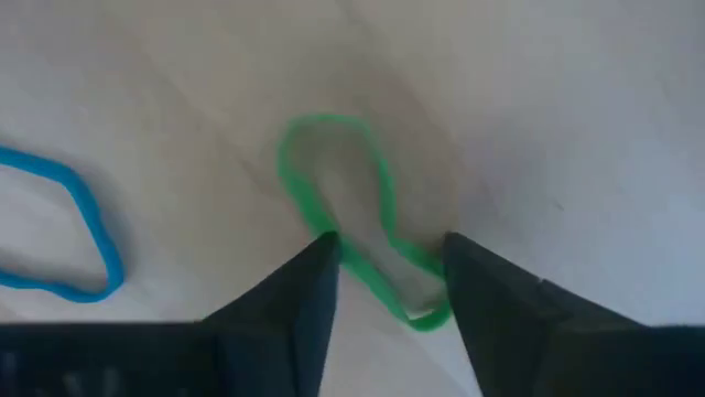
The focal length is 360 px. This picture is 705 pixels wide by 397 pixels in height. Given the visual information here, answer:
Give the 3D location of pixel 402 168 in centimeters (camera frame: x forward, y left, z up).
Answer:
(9.9, -1.4, 0.8)

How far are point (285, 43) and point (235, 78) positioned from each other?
0.052 feet

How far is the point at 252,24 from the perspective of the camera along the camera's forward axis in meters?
0.089

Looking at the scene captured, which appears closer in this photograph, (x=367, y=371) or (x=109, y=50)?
(x=109, y=50)

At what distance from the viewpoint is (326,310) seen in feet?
0.318

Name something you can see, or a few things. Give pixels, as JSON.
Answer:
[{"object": "thin green rubber band", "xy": [336, 204]}]

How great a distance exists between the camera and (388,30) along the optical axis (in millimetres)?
89

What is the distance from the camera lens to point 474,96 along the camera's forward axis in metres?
0.094

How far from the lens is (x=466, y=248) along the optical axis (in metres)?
0.092

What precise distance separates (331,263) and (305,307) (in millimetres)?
24

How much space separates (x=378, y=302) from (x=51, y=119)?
4.11 inches

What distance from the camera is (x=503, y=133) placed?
96 millimetres

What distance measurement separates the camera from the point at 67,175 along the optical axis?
99 mm

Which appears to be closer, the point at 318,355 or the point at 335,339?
the point at 318,355

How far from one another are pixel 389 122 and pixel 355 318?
6.0cm

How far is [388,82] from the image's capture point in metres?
0.093

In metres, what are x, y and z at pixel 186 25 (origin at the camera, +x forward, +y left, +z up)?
(0.089, 0.041, 0.043)
